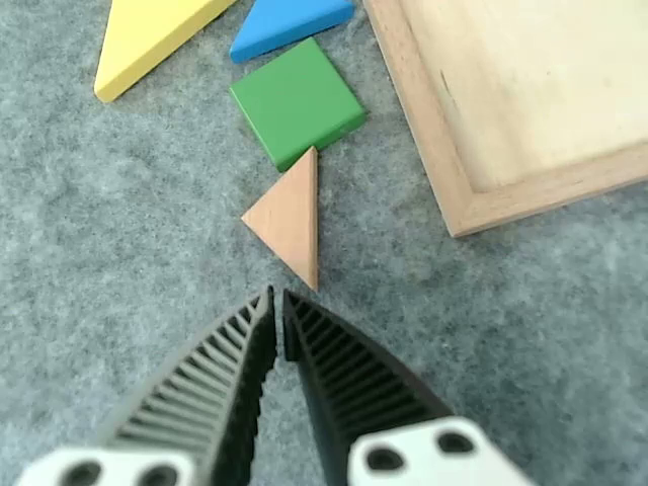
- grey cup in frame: No.
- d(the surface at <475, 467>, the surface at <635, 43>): 162 mm.
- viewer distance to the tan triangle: 147 mm.
